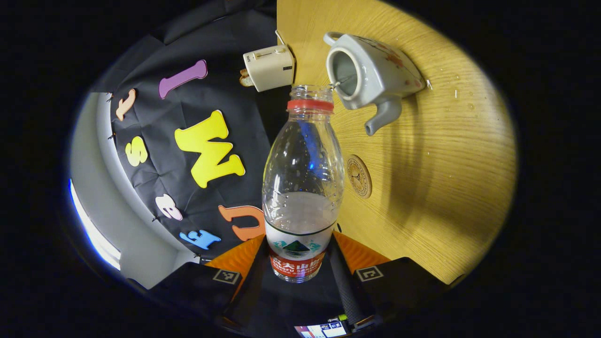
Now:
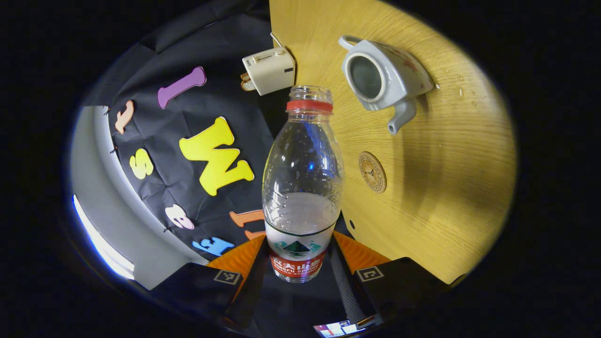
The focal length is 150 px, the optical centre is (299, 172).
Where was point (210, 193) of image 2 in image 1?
[200, 185]
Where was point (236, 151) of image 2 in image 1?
[229, 145]
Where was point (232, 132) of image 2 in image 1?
[226, 126]
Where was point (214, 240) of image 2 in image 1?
[201, 233]
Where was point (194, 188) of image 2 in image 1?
[185, 178]
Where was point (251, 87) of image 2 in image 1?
[249, 82]
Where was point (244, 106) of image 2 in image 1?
[241, 101]
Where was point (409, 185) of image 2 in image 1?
[394, 193]
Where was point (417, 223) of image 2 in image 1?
[400, 233]
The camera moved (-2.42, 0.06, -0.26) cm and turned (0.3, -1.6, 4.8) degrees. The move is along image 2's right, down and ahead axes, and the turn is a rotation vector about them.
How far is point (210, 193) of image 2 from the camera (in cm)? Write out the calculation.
Same point in image 1: (200, 185)
Lens distortion: too large to triangulate
Estimated depth ≈ 64.5 cm
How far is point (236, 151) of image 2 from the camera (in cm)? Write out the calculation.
Same point in image 1: (229, 145)
Lens distortion: too large to triangulate
Estimated depth ≈ 60.0 cm
